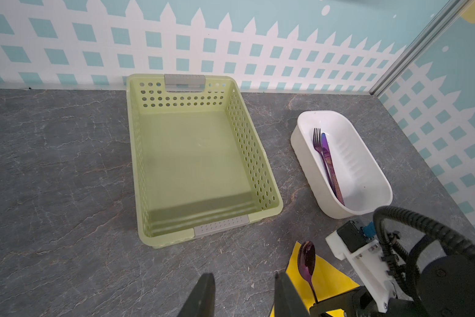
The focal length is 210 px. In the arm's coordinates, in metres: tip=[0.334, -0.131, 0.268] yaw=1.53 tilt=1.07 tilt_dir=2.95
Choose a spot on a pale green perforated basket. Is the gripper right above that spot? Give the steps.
Pale green perforated basket: pixel (206, 188)
Where the gripper would land: (196, 306)
Error right in the picture ≈ -0.002 m
Error up in the picture ≈ 0.178 m
Picture right, in the arm's axes = (cos(yaw), sin(yaw)) = (cos(1.53), sin(1.53)) = (0.041, 0.999)
Picture up, in the arm's axes = (-sin(yaw), cos(yaw)) = (-0.999, 0.041)
Move = error right · picture right + error up · picture up = -0.002 · (0.041, 0.999) + 0.178 · (-0.999, 0.041) = (-0.178, 0.005) m
Goal = tip + move = (0.334, -0.131) + (-0.178, 0.005) = (0.156, -0.126) m
Length of the move = √((-0.178)² + 0.005²) = 0.178 m
Lined up (within 0.02 m)? 0.178 ≥ 0.02, so no
